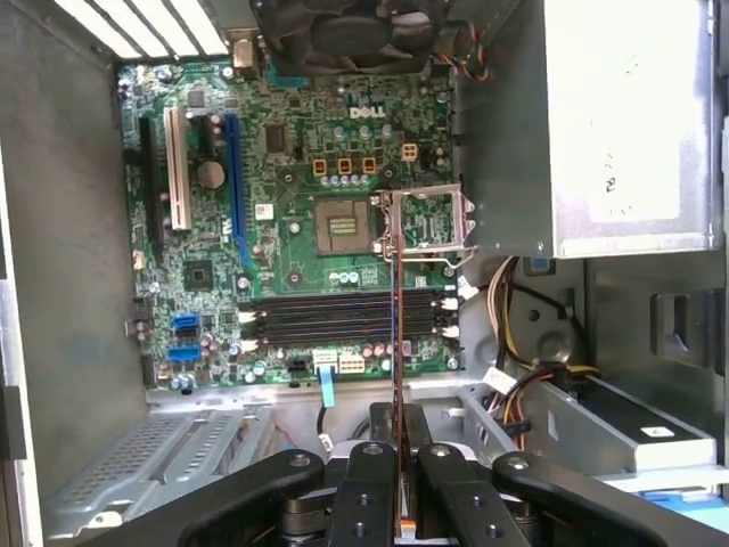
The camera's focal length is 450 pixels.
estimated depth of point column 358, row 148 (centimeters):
33.6
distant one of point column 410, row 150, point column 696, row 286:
point column 410, row 150
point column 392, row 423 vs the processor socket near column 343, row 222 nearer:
point column 392, row 423
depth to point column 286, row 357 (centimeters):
34.4
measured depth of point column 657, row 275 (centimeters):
26.8
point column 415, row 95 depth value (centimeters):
33.6
